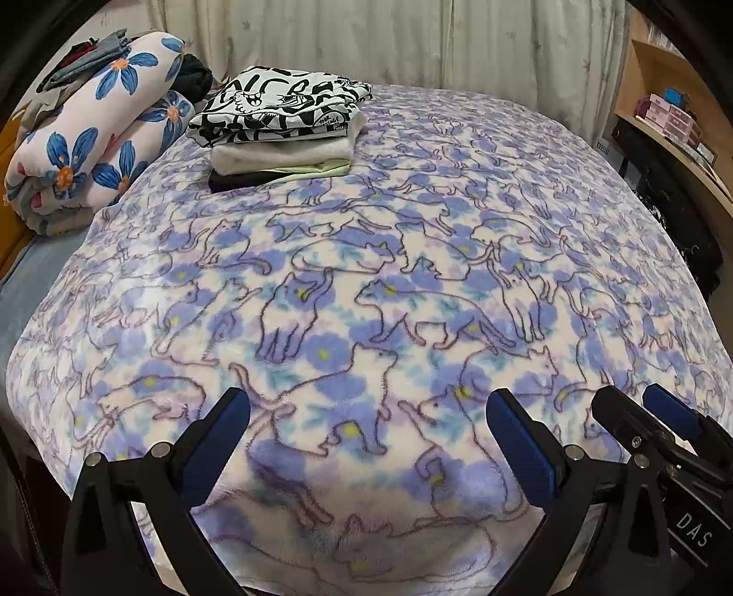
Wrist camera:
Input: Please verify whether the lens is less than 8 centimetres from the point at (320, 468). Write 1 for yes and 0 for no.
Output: 0
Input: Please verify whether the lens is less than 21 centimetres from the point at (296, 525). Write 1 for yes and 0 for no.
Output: 1
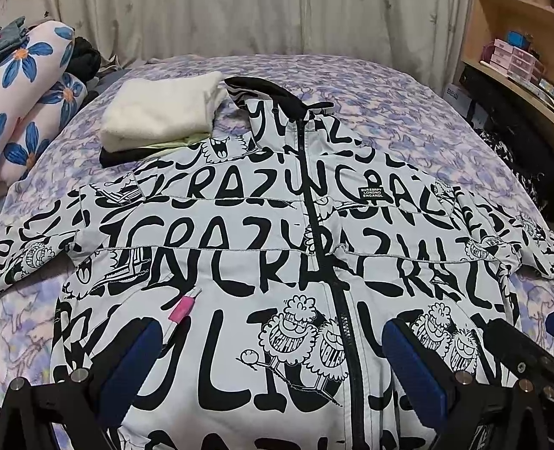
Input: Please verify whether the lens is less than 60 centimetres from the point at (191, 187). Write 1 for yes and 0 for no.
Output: 1
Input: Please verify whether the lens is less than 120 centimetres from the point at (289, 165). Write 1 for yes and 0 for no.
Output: 1
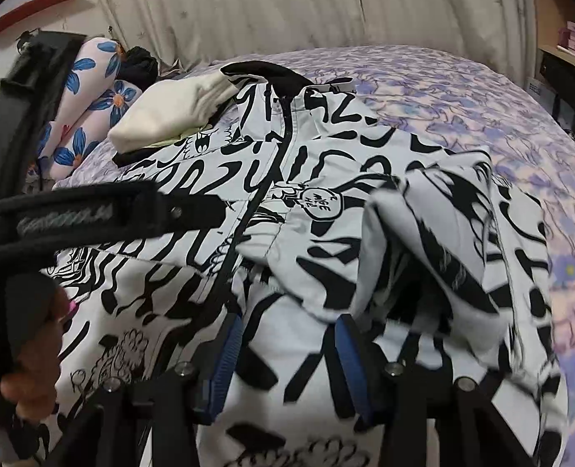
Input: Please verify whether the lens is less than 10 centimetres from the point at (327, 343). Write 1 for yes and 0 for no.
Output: 0
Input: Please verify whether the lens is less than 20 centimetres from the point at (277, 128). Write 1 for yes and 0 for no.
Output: 0
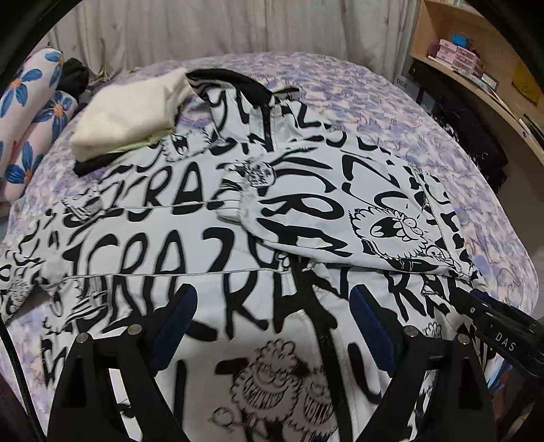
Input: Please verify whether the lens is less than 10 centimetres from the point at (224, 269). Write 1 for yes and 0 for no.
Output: 0
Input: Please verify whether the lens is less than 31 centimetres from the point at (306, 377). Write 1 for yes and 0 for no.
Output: 1
